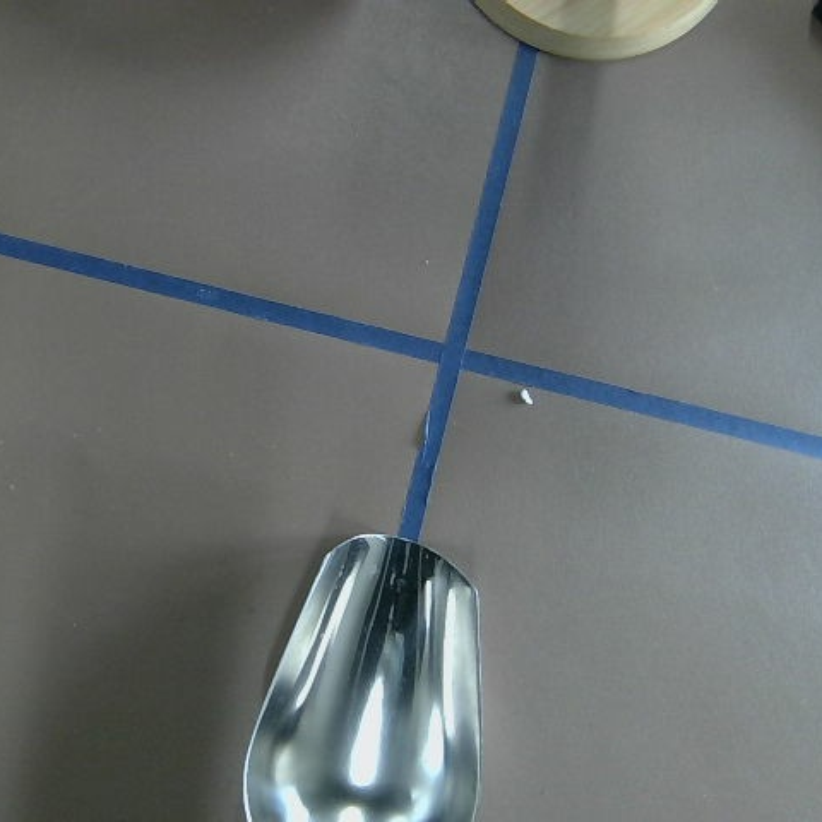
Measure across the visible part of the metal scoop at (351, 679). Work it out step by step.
Physical size ≈ 9.0 cm
Edges: (274, 679), (478, 679)
Apparent size = 478 − 274 = 204 px
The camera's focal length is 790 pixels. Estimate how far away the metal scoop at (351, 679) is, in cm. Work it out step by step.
Depth = focal length × physical size ÷ apparent size = 790 × 9.0 ÷ 204 = 34.9 cm
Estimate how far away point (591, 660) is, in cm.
36.7
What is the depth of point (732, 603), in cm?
37.0
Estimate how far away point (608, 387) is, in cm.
37.7
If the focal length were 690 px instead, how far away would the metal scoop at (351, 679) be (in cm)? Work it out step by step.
Depth = focal length × physical size ÷ apparent size = 690 × 9.0 ÷ 204 = 30.4 cm
